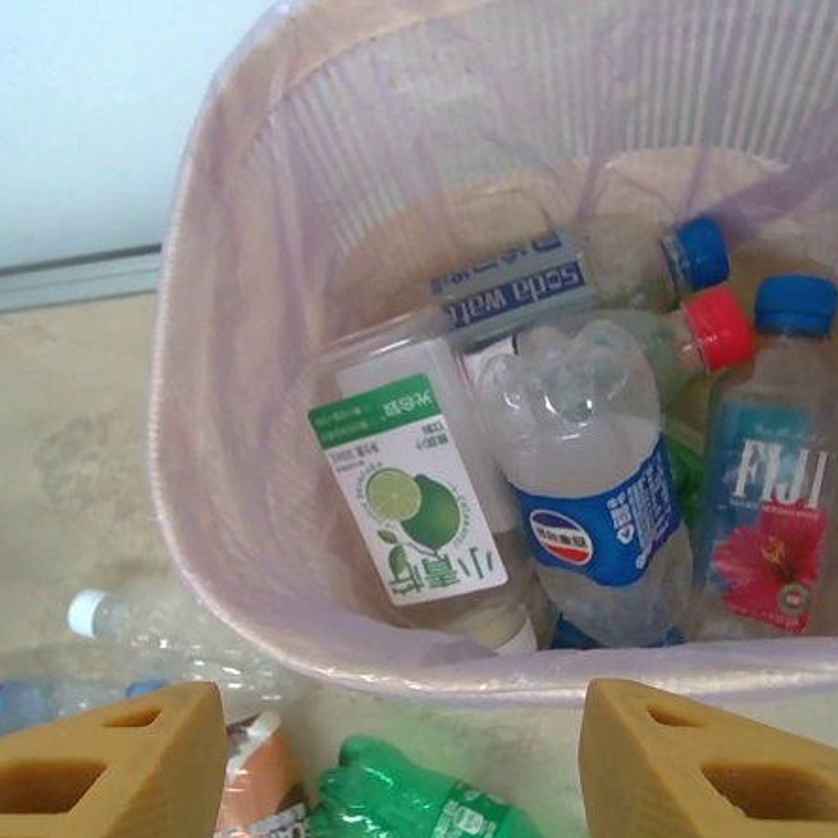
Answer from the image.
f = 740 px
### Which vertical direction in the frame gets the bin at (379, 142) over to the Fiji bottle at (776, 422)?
Down

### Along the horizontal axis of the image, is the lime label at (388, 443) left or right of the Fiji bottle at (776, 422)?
Left

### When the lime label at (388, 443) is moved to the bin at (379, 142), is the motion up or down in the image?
Up

